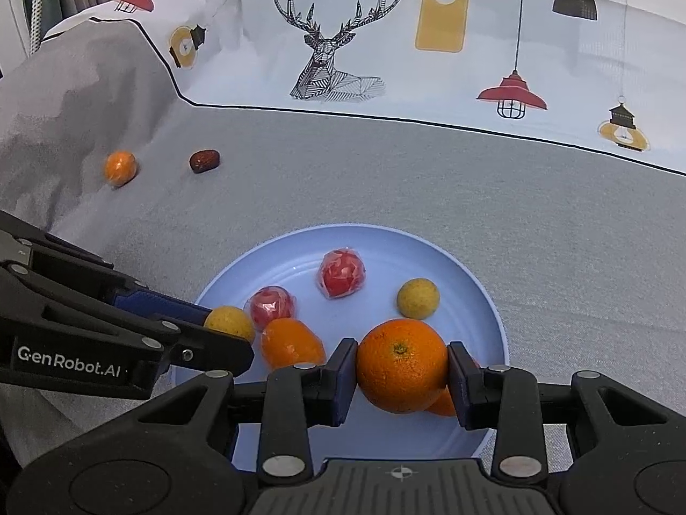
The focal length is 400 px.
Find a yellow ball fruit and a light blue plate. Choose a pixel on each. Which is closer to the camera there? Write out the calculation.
Yellow ball fruit: at (420, 294), depth ≈ 25.0 cm
Light blue plate: at (396, 257), depth ≈ 27.8 cm
Comparison: 25.0 < 27.8
Closer to the camera: yellow ball fruit
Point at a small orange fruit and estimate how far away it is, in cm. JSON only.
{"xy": [121, 165], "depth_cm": 36.0}
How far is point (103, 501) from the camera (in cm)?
3.8
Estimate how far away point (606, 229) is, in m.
0.311
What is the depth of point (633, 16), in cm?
37.7
